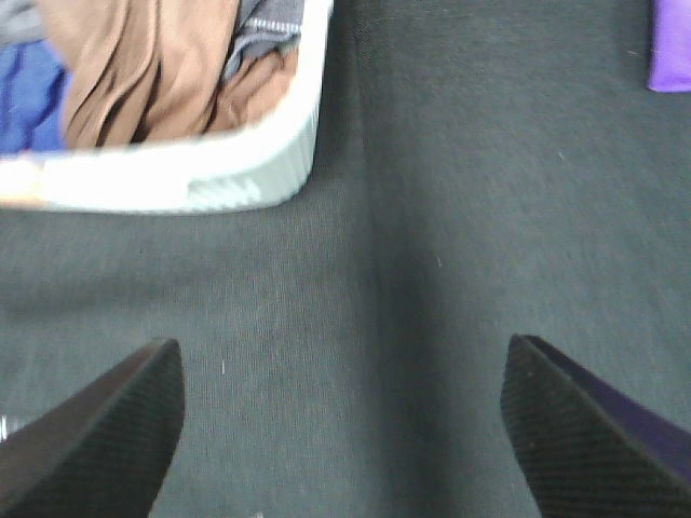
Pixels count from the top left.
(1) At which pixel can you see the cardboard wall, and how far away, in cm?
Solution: I can't see the cardboard wall here.
(2) Find the dark table cloth. Give the pixel, then the depth in cm.
Solution: x=432, y=216, 41.5 cm
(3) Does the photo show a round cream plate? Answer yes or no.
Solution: No
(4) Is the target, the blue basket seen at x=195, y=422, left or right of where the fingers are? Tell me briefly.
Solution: This photo doesn't show any blue basket.
(5) Which way, and how far, should the hand shift sideways to be centered on the purple towel seen at x=672, y=49? Answer in a sentence.
Solution: Measured left/right from the fingertips, the purple towel seen at x=672, y=49 sits 25.5 cm to the right.
